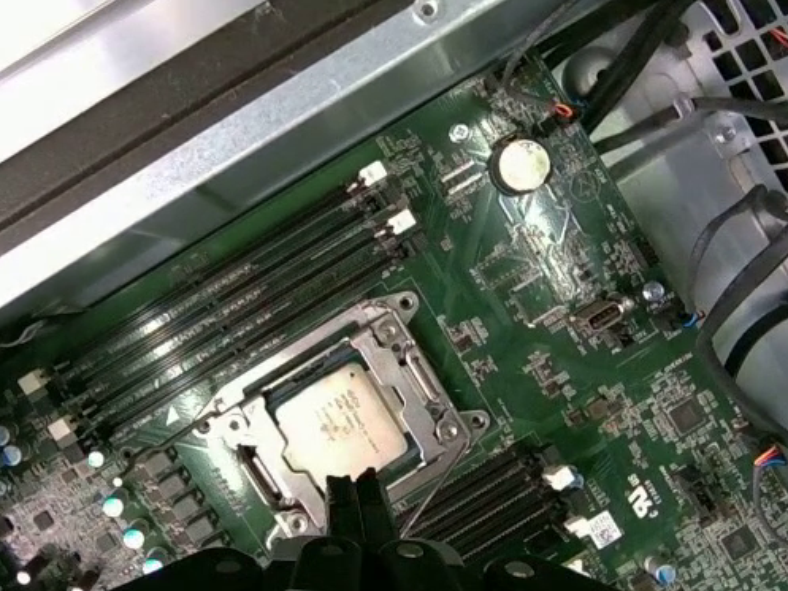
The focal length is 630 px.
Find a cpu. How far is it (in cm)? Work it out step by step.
Location: (340, 420)
Edges: (287, 462), (385, 403)
Span in the image = sqrt((385 - 287)^2 + (462 - 403)^2) = 114 px
True span ≈ 4.4 cm
Distance = focal length * true span / span in the image = 630 * 4.4 / 114 = 24.3 cm
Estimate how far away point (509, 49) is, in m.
0.239
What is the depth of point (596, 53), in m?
0.262
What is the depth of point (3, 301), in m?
0.098
